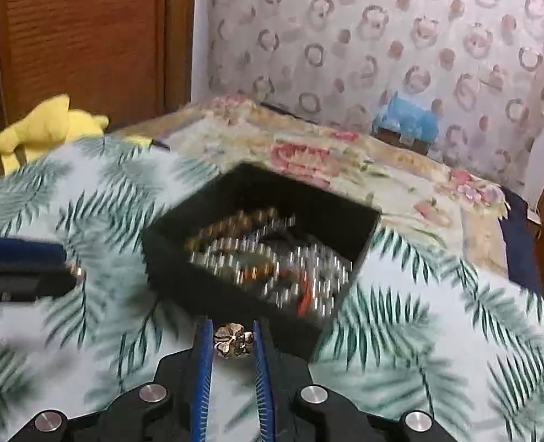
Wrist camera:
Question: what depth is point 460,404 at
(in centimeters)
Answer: 18.2

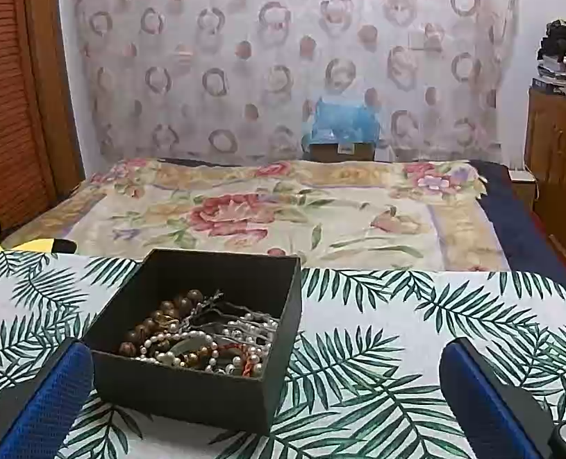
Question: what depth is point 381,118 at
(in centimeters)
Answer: 206.9

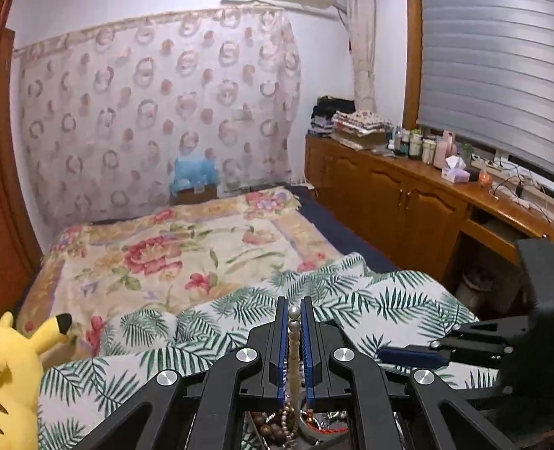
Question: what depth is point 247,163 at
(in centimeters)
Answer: 207.1

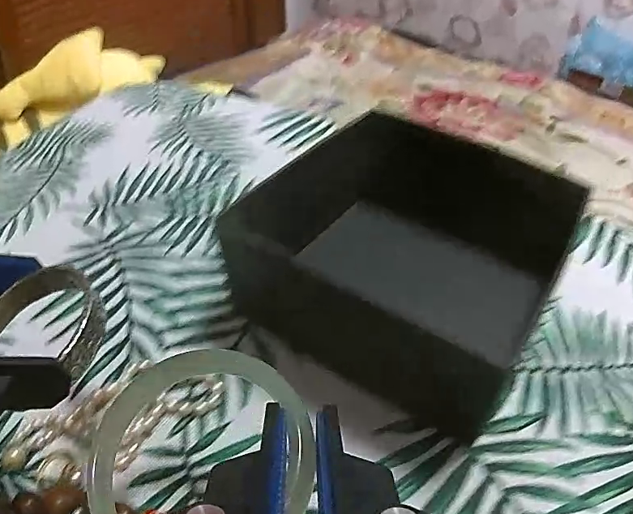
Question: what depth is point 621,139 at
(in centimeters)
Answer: 101.8

